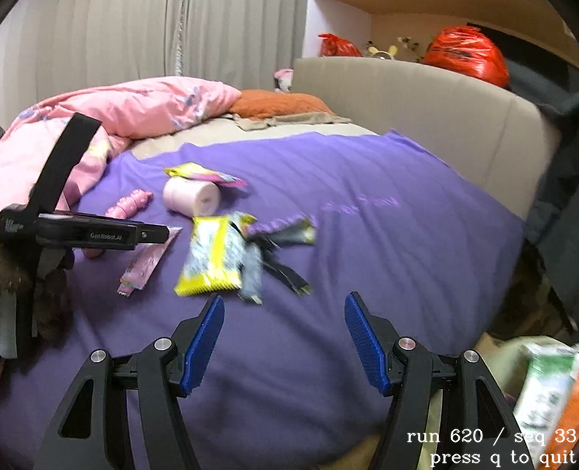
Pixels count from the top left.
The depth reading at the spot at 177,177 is 12in.
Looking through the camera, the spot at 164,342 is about 3in away.
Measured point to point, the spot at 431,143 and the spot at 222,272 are 31in apart.
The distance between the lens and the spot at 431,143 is 26in.
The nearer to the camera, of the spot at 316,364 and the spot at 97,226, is the spot at 97,226.
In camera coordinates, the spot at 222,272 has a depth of 8in.
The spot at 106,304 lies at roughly 7in from the camera.
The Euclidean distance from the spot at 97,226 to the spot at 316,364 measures 7in.
